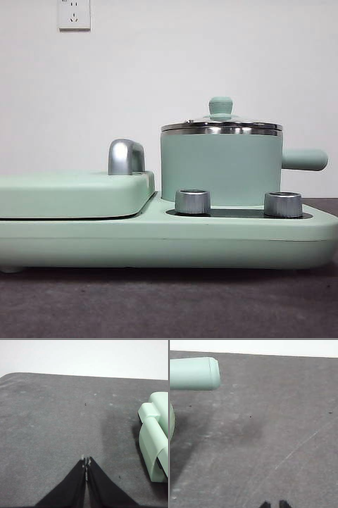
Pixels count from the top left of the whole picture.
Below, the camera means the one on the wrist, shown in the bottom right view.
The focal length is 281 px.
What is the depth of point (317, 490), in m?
0.30
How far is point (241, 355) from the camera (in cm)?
68.1
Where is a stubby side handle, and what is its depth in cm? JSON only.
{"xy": [175, 374], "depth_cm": 26.3}
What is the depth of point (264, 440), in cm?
37.8
